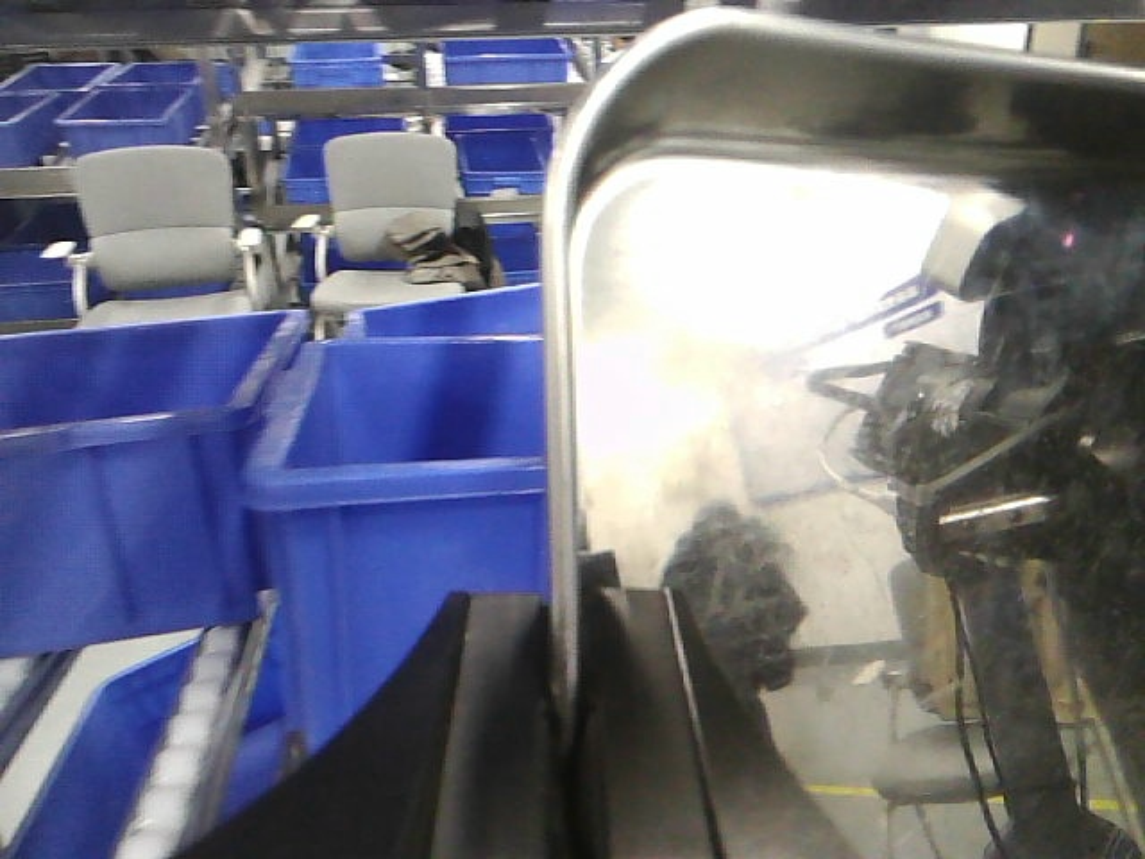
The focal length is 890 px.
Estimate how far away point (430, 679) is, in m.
0.098
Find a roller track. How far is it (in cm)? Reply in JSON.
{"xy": [181, 768], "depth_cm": 53.7}
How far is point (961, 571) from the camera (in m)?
0.201
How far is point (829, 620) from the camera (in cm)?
19.0
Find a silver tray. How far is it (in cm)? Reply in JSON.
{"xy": [788, 358], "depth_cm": 17.1}
